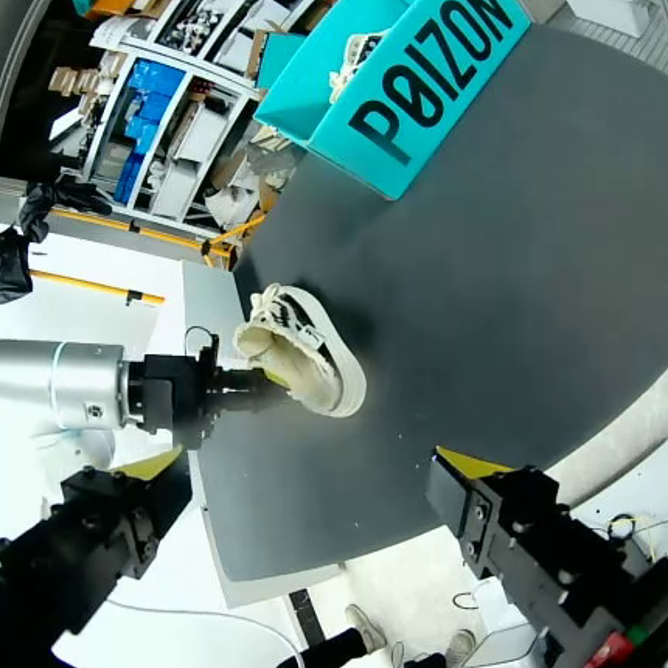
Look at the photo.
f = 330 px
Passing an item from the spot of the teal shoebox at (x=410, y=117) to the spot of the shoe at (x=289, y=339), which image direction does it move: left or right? left
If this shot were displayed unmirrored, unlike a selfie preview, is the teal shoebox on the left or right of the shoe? right
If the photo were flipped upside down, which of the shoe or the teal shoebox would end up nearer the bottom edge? the teal shoebox
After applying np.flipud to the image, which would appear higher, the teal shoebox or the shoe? the shoe
